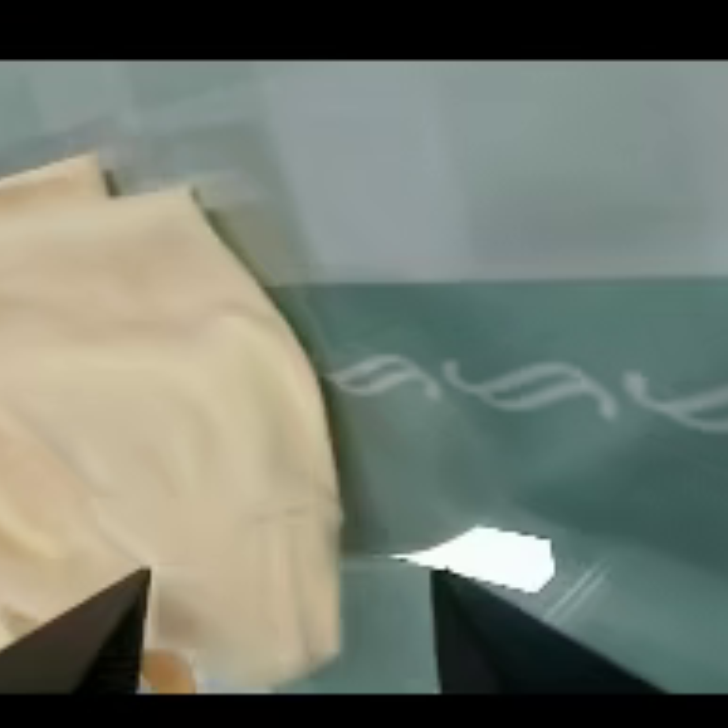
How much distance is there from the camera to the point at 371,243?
6.82 inches

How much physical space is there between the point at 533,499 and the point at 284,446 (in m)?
0.062

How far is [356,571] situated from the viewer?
221 mm

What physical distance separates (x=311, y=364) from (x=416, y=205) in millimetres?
54

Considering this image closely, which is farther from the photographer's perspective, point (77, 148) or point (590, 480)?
point (77, 148)

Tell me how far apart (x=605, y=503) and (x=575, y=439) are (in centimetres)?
1.3

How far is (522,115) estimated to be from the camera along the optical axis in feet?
0.467

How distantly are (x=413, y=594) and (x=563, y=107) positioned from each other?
119 millimetres

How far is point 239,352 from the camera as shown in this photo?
0.670 feet

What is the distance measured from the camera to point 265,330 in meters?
0.201

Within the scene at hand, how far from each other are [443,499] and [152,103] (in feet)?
0.364

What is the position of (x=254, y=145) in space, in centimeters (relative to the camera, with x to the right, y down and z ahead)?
(-2.3, -4.6, 18.3)

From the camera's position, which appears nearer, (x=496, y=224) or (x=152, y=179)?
(x=496, y=224)

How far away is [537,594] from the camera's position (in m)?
0.182

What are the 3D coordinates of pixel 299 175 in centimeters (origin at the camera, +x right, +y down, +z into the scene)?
(-1.3, -3.8, 17.8)

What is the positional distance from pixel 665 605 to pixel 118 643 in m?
0.102

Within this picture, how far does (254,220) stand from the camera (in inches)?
7.62

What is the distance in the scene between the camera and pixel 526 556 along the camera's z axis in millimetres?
179

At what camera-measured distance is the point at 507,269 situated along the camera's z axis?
6.12 inches

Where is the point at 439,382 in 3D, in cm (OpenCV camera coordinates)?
(1.5, 0.4, 17.8)
